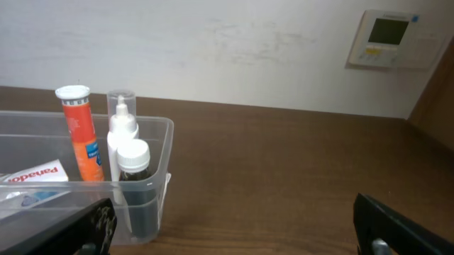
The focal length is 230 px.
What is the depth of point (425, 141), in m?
0.543
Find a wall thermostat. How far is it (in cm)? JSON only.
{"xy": [386, 31], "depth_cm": 53.1}
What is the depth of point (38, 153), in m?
0.311
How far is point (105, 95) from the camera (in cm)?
60.2
